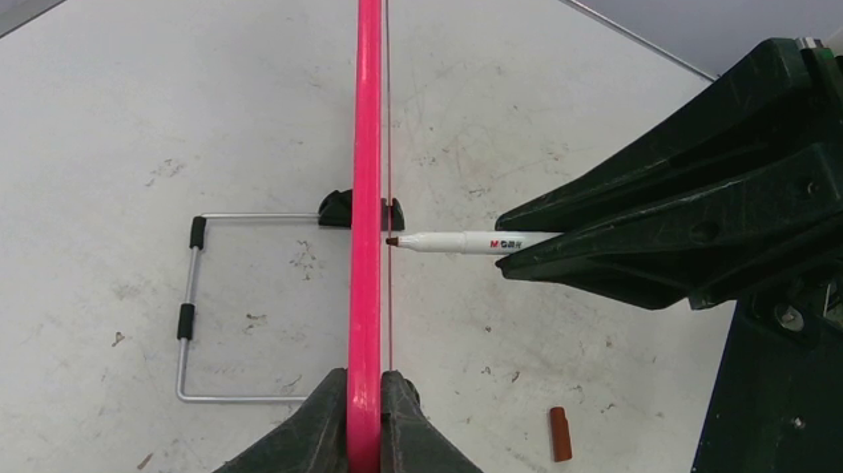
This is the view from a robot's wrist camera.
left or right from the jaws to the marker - right
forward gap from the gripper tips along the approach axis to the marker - 9.4 cm
